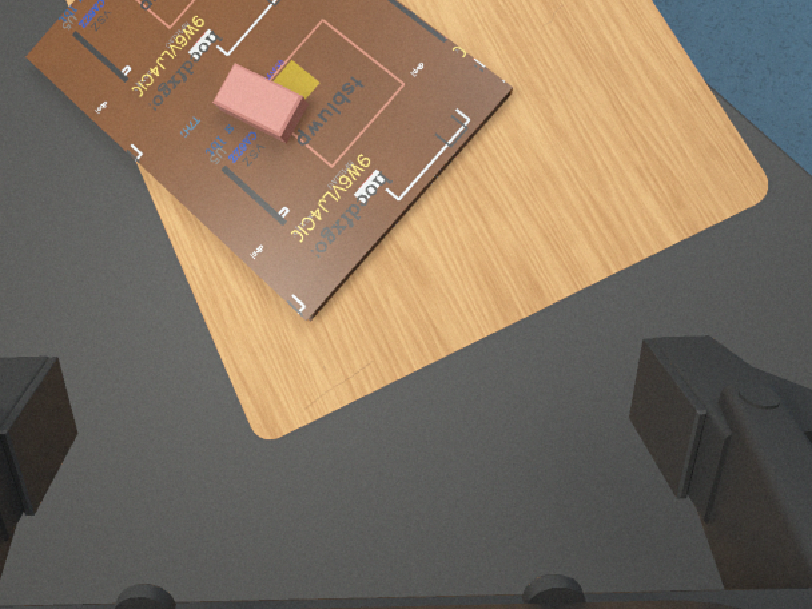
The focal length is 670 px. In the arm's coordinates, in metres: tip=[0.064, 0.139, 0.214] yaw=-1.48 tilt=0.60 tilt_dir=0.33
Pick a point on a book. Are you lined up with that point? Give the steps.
Book: pixel (293, 34)
Spot straight below the gripper: (430, 358)
Gap right in the image ≈ -0.068 m
Gap up in the image ≈ 0.181 m
Image right, in the arm's axes = (cos(yaw), sin(yaw)) = (cos(-1.48), sin(-1.48)) = (0.091, -0.996)
Image up, in the arm's axes = (-sin(yaw), cos(yaw)) = (0.996, 0.091)
Move = gap right × image right + gap up × image up = -0.068 × (0.091, -0.996) + 0.181 × (0.996, 0.091) = (0.174, 0.084) m
Goal = tip + move = (0.064, 0.139) + (0.174, 0.084) = (0.238, 0.223) m
Length of the move = √(0.174² + 0.084²) = 0.193 m
Lined up (within 0.02 m)? 0.193 ≥ 0.02, so no
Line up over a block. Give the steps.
Block: pixel (261, 103)
Spot straight below the gripper: (430, 358)
Gap right in the image ≈ -0.082 m
Gap up in the image ≈ 0.136 m
Image right, in the arm's axes = (cos(yaw), sin(yaw)) = (cos(-1.48), sin(-1.48)) = (0.091, -0.996)
Image up, in the arm's axes = (-sin(yaw), cos(yaw)) = (0.996, 0.091)
Move = gap right × image right + gap up × image up = -0.082 × (0.091, -0.996) + 0.136 × (0.996, 0.091) = (0.128, 0.094) m
Goal = tip + move = (0.064, 0.139) + (0.128, 0.094) = (0.192, 0.233) m
Length of the move = √(0.128² + 0.094²) = 0.159 m
Lined up before the move (within 0.02 m)? 0.159 ≥ 0.02, so no
